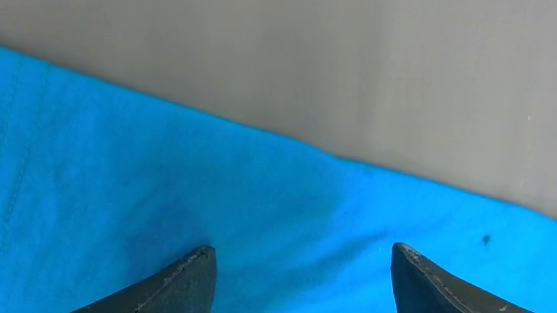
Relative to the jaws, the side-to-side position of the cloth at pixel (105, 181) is 0.066 m to the left.
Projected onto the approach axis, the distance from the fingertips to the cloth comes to 0.008 m.
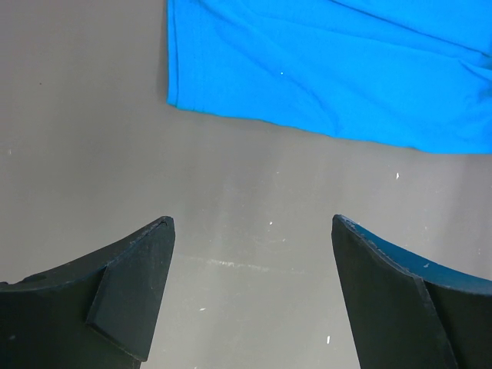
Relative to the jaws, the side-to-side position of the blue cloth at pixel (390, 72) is 0.136 m to the right.
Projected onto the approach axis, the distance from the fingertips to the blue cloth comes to 0.195 m.
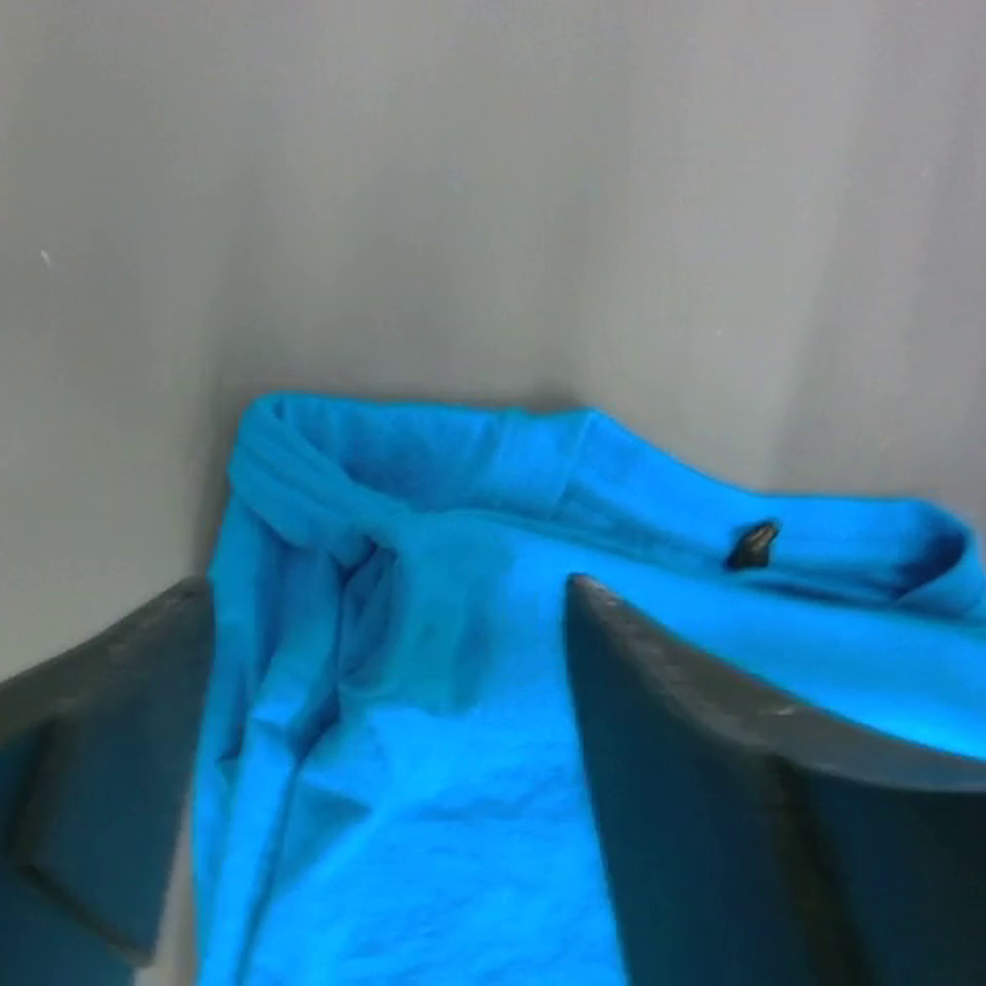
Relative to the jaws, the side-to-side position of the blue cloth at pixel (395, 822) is 0.003 m to the right.
